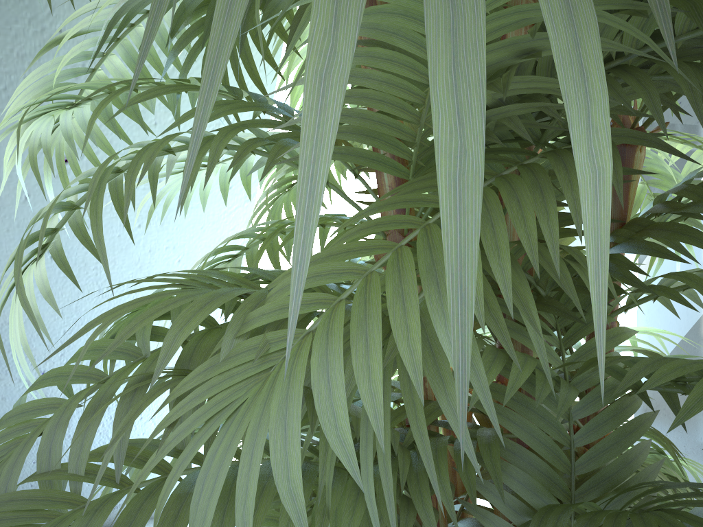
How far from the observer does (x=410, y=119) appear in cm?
38

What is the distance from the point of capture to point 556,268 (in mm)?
329

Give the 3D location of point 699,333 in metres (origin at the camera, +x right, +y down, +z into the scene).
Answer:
(0.93, 0.19, 1.63)

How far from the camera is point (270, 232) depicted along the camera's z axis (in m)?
0.62

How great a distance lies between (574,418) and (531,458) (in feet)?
0.15

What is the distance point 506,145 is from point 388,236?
0.38 ft

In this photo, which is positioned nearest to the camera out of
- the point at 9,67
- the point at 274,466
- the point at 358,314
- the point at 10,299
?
the point at 274,466

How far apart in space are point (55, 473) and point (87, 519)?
5 centimetres

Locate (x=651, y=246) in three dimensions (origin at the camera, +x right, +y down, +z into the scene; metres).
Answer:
(0.21, -0.01, 0.42)

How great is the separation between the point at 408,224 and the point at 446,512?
0.30 metres

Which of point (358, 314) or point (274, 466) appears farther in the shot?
point (358, 314)

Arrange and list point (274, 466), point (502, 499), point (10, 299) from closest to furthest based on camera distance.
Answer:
point (274, 466) < point (502, 499) < point (10, 299)

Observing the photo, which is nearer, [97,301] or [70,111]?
[70,111]

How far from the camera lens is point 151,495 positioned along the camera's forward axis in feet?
1.09

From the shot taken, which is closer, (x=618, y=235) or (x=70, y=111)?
(x=618, y=235)

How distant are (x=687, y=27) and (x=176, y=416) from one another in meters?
0.34

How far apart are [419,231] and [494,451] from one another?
0.18 m

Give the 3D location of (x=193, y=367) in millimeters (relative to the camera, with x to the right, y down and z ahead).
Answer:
(-102, 67, 394)

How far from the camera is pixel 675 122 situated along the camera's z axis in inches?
65.2

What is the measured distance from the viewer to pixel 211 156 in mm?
389

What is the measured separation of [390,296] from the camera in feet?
0.98

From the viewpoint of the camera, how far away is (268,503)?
34 cm

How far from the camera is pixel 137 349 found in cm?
41
